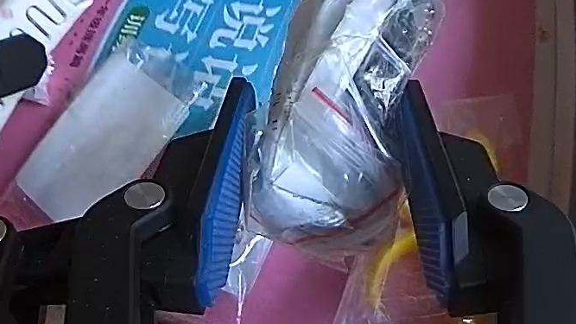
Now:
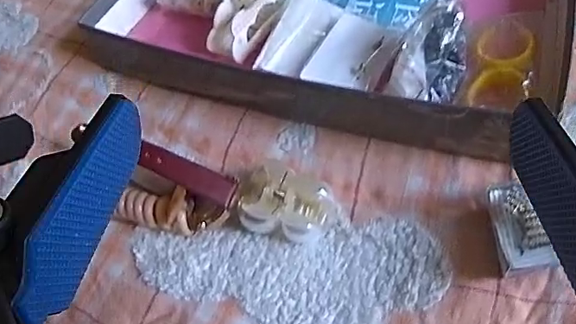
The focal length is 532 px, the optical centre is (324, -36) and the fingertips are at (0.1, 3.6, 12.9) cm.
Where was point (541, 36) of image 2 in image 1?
[528, 119]
